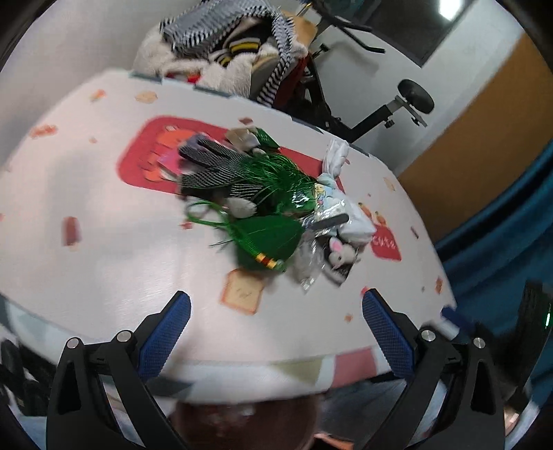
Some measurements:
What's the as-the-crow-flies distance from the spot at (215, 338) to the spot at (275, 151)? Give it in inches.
12.5

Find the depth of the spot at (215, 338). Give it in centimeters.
17.4

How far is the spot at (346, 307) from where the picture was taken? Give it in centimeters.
25.4

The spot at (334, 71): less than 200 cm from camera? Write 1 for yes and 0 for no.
1

